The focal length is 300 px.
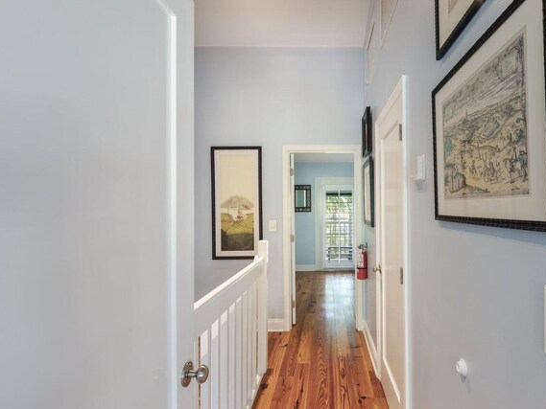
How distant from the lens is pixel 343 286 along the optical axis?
505 centimetres

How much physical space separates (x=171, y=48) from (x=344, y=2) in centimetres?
239

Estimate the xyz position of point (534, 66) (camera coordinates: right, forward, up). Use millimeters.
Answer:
(509, 563, 269)

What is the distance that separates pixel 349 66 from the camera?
10.5 ft

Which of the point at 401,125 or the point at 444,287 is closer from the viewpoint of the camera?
the point at 444,287

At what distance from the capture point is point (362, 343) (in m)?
2.86

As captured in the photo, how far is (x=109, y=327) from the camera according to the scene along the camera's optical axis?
0.55 meters

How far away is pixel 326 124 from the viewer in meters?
3.22

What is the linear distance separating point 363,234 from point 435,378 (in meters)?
2.08

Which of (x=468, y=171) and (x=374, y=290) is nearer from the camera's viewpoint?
(x=468, y=171)

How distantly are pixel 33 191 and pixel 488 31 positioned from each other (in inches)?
38.6

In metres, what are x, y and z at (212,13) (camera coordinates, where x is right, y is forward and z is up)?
(-0.56, 2.79, 1.78)

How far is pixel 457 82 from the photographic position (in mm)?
881

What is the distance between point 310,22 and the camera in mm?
2826

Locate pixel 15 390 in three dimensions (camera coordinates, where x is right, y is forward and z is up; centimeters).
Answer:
(-33, 39, -24)

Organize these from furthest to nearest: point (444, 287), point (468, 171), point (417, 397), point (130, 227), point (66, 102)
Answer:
1. point (417, 397)
2. point (444, 287)
3. point (468, 171)
4. point (130, 227)
5. point (66, 102)

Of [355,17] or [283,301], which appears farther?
[283,301]

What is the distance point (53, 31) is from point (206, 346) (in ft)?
3.59

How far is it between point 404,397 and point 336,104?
268cm

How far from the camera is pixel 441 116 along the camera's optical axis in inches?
39.5

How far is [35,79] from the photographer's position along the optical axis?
411 millimetres

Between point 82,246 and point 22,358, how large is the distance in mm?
164

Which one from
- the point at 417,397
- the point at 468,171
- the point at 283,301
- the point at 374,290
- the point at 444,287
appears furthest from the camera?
the point at 283,301
